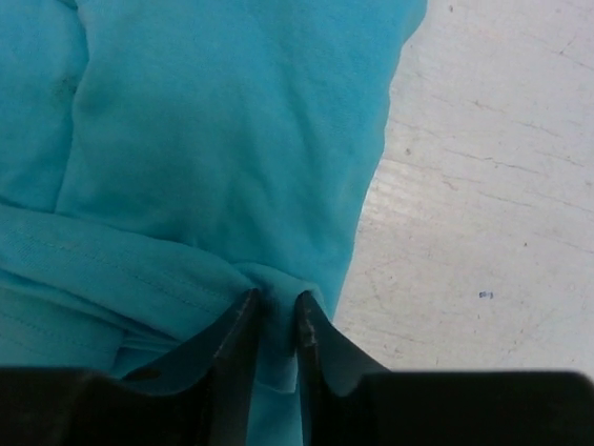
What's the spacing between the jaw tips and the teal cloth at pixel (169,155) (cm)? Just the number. 6.2
